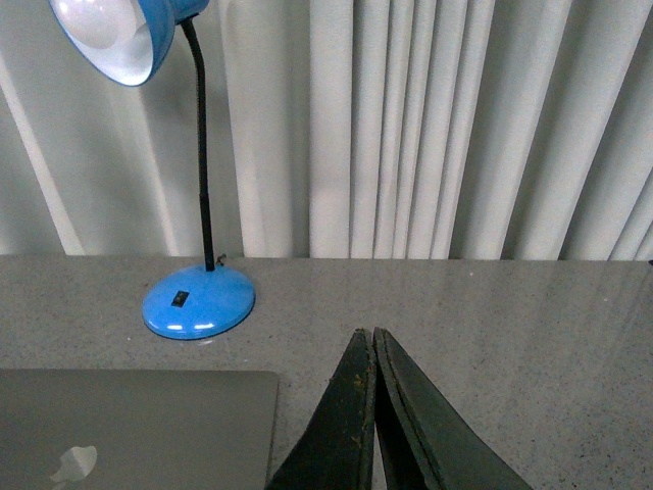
**Tell which is farther away: point (x=49, y=418) or point (x=260, y=202).**
point (x=260, y=202)

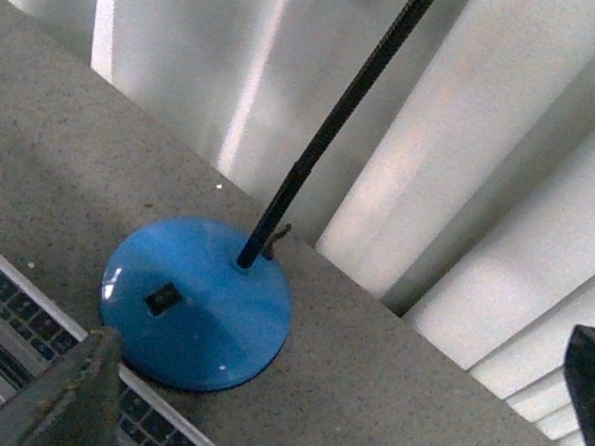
**Tell which is farther away: point (x=557, y=302) or point (x=110, y=408).**
point (x=557, y=302)

